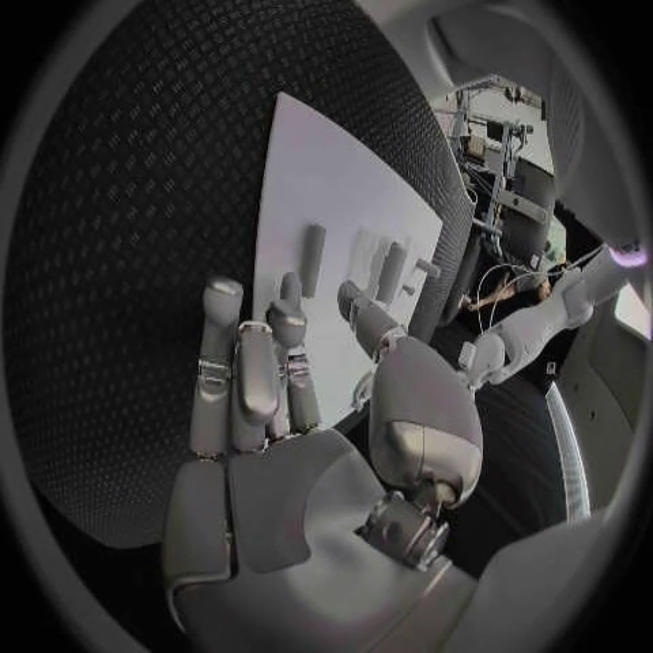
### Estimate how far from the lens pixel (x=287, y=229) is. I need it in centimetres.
13.1 centimetres from the camera.

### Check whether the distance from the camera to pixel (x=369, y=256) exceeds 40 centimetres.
no

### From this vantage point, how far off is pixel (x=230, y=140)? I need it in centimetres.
Looks like 8.3 centimetres.

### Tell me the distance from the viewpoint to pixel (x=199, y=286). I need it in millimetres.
Estimated at 111 millimetres.

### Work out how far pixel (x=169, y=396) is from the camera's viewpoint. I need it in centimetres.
The camera is 12.2 centimetres from pixel (x=169, y=396).

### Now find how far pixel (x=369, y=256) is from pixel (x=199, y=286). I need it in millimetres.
approx 178 millimetres

